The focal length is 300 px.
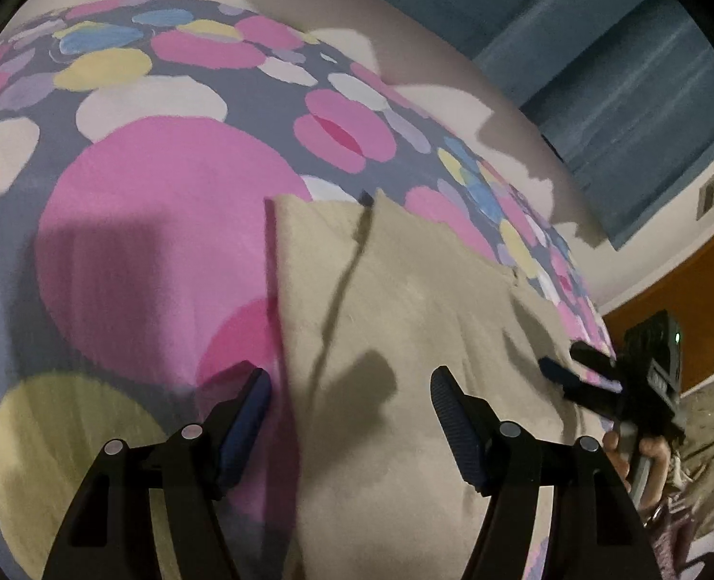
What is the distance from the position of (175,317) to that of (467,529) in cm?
18.6

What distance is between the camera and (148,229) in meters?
0.111

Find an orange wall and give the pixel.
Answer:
(675,284)

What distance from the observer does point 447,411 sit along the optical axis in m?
0.101

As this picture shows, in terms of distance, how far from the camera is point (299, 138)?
21.9 centimetres

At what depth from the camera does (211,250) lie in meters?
0.128

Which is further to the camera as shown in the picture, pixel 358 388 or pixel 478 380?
pixel 478 380

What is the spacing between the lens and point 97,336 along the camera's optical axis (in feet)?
0.259

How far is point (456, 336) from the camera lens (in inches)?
7.51

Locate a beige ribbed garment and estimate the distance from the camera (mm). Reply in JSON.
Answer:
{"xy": [397, 313], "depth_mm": 169}

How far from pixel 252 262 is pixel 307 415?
7.7 centimetres

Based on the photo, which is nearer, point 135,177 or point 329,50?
point 135,177

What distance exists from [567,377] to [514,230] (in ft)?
0.999

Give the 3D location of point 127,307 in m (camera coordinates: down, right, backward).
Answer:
(0.006, -0.092, -0.092)

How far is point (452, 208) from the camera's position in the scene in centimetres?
33.0

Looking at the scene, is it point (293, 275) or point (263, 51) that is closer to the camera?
point (293, 275)

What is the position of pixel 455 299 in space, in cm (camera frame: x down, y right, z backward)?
(0.7, 7.4, -21.5)

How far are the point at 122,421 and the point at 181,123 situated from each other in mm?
184

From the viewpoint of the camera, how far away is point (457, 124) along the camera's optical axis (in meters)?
0.597
